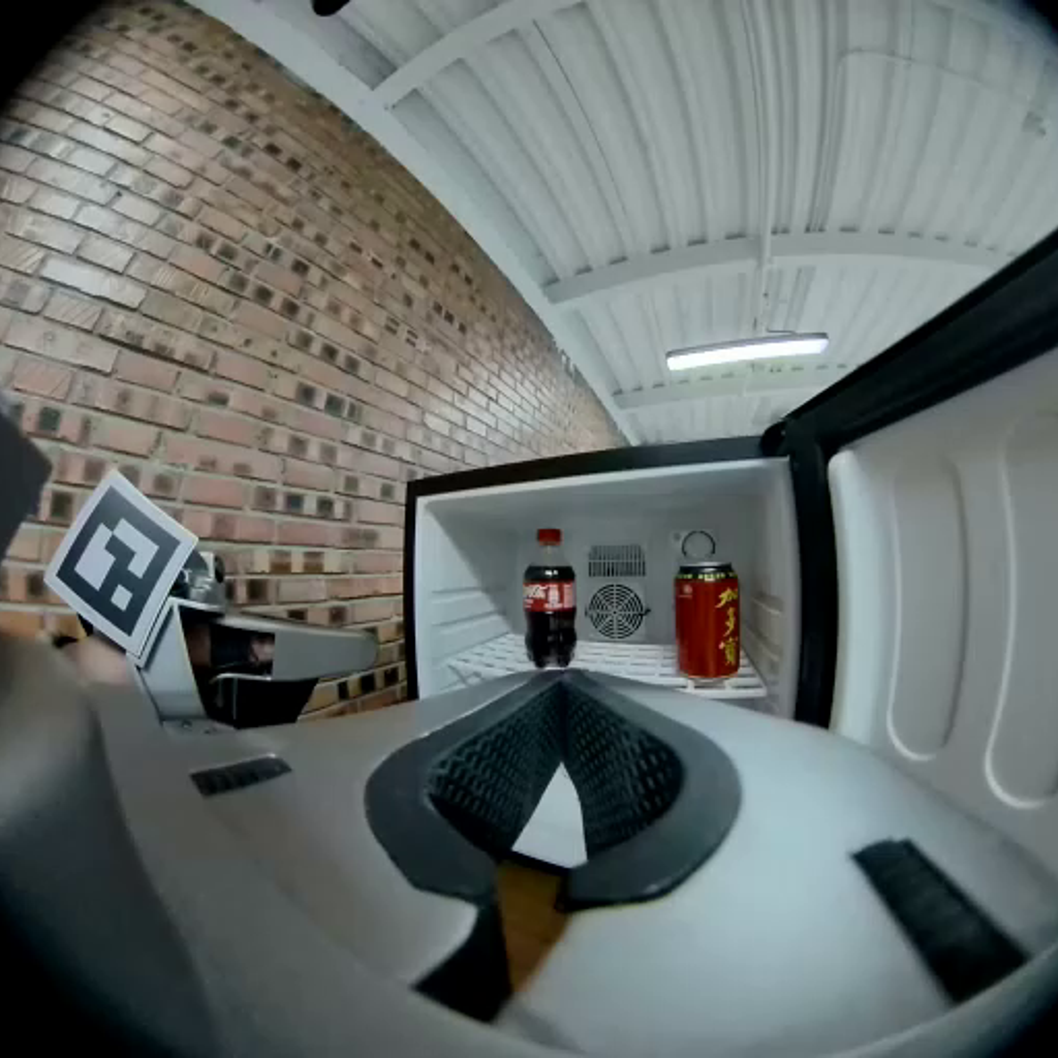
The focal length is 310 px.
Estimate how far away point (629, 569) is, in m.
0.453
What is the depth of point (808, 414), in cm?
15.9
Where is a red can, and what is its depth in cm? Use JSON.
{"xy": [707, 623], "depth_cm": 27.2}
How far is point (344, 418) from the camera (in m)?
0.612
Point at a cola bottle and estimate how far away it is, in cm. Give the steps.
Position in the image: (548, 602)
Edge pixels: (523, 598), (575, 598)
Apparent size = 575 - 523 = 52 px
True size ~ 5.8 cm
Depth = focal length * true size / apparent size = 310 * 5.8 / 52 = 34.6 cm
